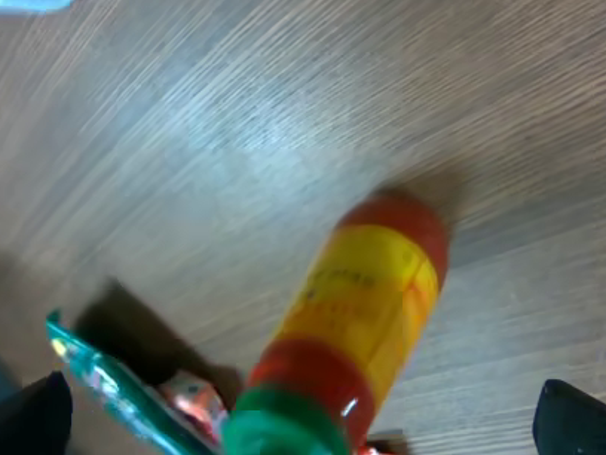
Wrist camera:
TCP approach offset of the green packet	8 inches
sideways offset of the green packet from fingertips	Left 5 inches
